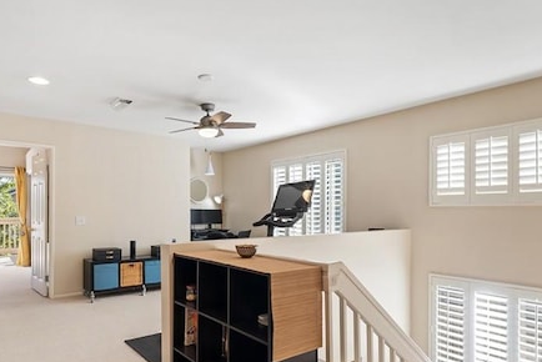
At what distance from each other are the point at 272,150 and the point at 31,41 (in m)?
4.66

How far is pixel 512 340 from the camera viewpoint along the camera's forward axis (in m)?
4.00

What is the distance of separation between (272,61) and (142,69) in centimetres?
119

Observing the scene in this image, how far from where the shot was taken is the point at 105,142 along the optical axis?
5163 mm

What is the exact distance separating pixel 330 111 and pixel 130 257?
3.54m

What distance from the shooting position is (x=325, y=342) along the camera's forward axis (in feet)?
6.56

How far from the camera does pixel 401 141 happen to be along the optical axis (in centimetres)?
510

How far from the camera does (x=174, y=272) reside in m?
2.47

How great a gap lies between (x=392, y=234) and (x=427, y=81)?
1794mm

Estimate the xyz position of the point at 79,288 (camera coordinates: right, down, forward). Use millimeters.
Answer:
(-2794, 1569, 4705)

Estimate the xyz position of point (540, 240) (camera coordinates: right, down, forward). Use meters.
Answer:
(2.67, 0.62, 3.92)

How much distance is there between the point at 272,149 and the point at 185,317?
4.73m

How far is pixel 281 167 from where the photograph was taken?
669 centimetres

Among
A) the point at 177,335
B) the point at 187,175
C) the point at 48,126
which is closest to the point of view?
the point at 177,335

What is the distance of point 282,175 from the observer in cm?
665

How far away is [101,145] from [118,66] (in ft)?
7.64

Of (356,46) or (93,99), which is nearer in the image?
(356,46)

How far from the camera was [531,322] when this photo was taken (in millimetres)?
3905

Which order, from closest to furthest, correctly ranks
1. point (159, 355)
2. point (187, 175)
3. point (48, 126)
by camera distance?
1. point (159, 355)
2. point (48, 126)
3. point (187, 175)

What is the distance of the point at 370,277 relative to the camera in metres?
4.18

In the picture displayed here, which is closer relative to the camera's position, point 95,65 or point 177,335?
point 177,335

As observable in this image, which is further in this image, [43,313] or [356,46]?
[43,313]

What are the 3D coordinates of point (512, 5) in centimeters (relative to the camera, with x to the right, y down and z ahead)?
(155, -113, 267)
